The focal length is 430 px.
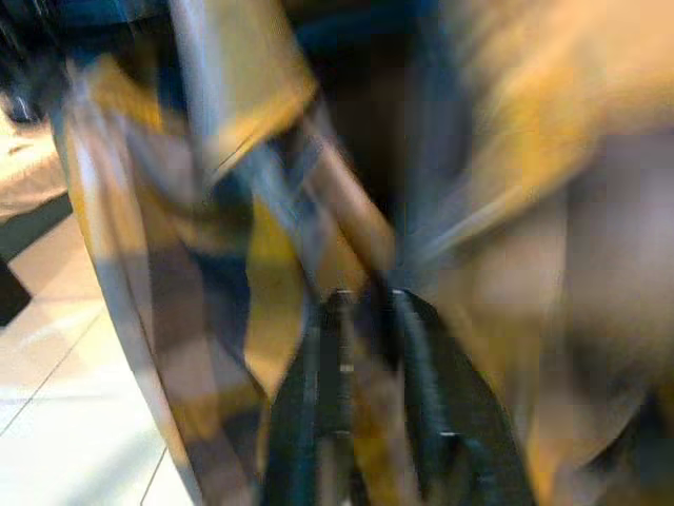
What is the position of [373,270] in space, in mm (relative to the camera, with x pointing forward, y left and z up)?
(113, -9, -6)

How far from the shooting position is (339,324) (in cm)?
9.0

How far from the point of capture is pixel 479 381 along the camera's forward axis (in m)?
0.077

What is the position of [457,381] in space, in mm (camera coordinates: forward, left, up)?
(75, -21, -23)

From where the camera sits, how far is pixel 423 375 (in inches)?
3.02

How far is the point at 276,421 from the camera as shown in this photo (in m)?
0.070

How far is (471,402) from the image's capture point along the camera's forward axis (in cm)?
7.2

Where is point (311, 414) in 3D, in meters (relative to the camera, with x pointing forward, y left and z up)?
(0.070, 0.004, -0.027)

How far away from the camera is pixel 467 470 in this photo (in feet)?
0.205

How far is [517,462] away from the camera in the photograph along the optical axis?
0.060m

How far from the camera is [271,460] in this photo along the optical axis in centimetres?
6.3

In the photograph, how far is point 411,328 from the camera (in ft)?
0.273
